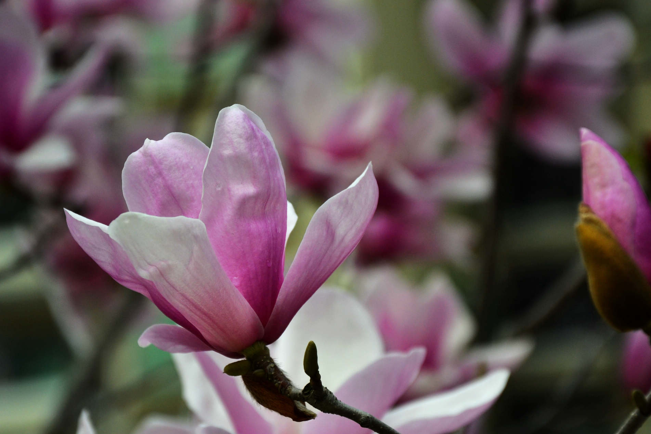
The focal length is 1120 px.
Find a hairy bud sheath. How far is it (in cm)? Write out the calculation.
Pixel: (614, 277)
Edge pixels: (580, 206), (641, 327)
Apparent size = sqrt((641 - 580)**2 + (327 - 206)**2) = 136 px
Physical size ~ 3.6 cm
Distance from the camera = focal length * physical size / apparent size = 1120 * 3.6 / 136 = 29.6 cm
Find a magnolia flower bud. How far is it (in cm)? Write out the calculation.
Pixel: (620, 239)
Edge pixels: (596, 135), (638, 327)
Apparent size = sqrt((638 - 596)**2 + (327 - 135)**2) = 197 px
Physical size ~ 5.4 cm
Distance from the camera = focal length * physical size / apparent size = 1120 * 5.4 / 197 = 30.7 cm
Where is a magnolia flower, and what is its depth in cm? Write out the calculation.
Pixel: (221, 237)
Edge pixels: (79, 242), (365, 228)
Apparent size = sqrt((365 - 79)**2 + (242 - 228)**2) = 286 px
Physical size ~ 7.7 cm
Distance from the camera = focal length * physical size / apparent size = 1120 * 7.7 / 286 = 30.2 cm
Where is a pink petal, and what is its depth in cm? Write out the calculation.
Pixel: (247, 207)
Edge pixels: (234, 106), (264, 324)
Apparent size = sqrt((264 - 234)**2 + (324 - 106)**2) = 220 px
Physical size ~ 5.9 cm
Distance from the camera = focal length * physical size / apparent size = 1120 * 5.9 / 220 = 30.0 cm
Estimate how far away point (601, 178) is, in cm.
31.2
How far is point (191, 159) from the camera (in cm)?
30.5
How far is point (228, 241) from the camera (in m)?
0.301
